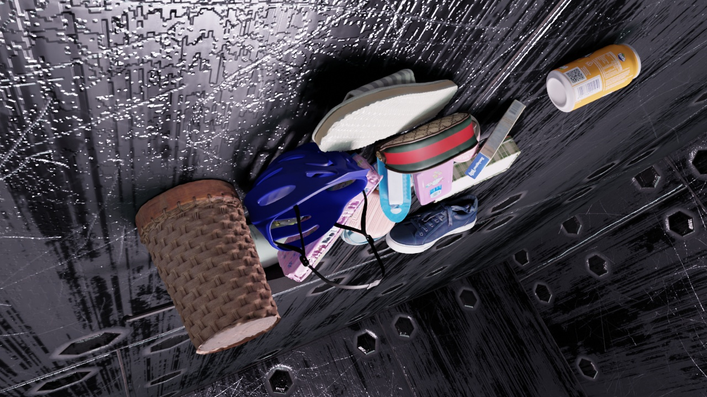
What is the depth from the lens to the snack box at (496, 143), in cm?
94.5
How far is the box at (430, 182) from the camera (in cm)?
96.1
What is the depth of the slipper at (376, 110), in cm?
69.6
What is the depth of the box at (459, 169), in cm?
114.2
